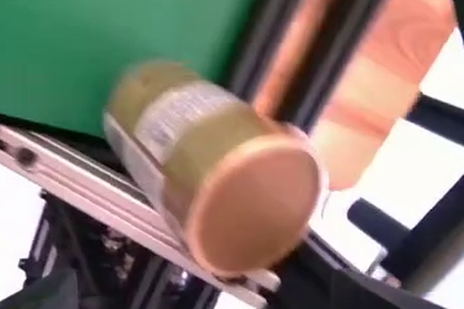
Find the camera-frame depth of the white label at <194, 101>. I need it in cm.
17.6 cm
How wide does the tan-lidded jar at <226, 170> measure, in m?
0.058 m
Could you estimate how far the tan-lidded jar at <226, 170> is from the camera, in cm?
15.1 cm
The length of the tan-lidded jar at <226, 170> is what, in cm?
11.5 cm
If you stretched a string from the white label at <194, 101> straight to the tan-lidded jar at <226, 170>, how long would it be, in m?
0.041 m
